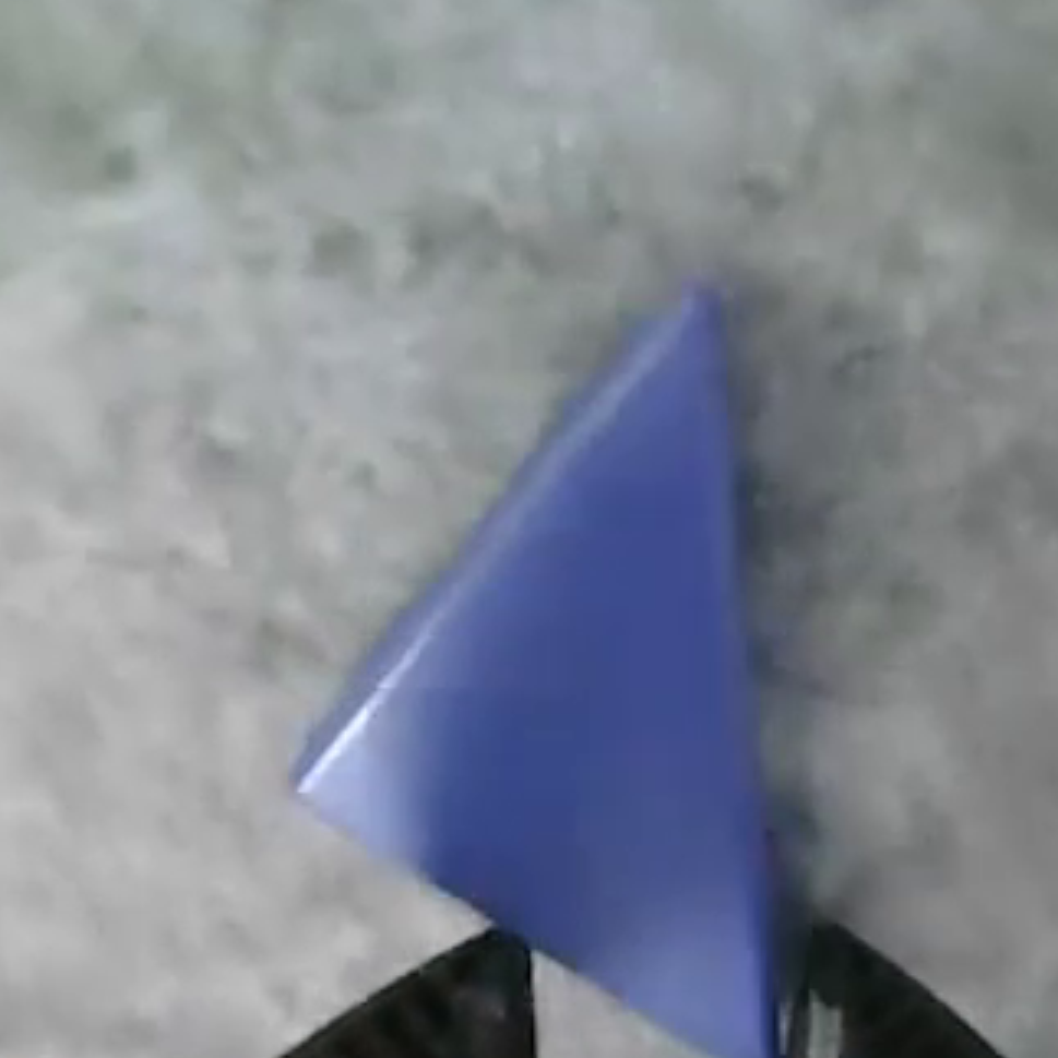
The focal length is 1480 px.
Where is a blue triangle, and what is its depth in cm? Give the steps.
Pixel: (571, 745)
Opposite edges: (318, 725), (755, 687)
Size in pixels = √((755 - 318)² + (725 - 687)²) = 439 px
True size ≈ 3.3 cm
Depth = focal length × true size / size in pixels = 1480 × 3.3 / 439 = 11.1 cm
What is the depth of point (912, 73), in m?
0.09
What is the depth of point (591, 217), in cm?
9.3
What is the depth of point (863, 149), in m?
0.09
